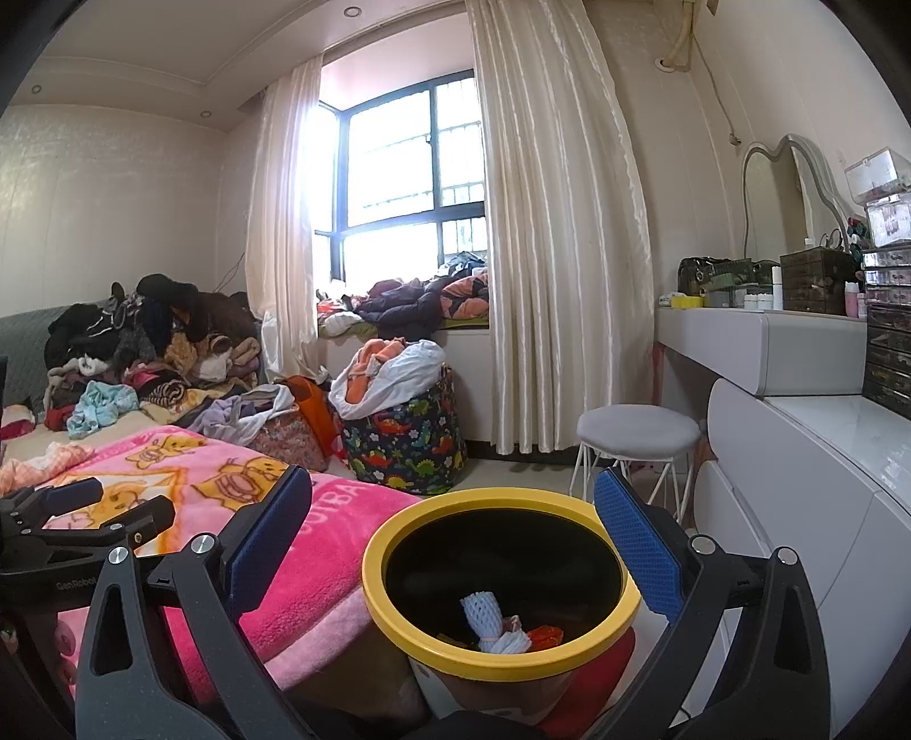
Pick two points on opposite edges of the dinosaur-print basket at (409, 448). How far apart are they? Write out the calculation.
True span: about 49.1 cm
Opposite edges: (344, 447), (458, 426)
Apparent span = sqrt((458 - 344)^2 + (447 - 426)^2) = 116 px
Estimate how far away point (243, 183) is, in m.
2.082
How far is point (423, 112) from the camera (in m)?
2.152
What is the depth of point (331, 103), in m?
2.259
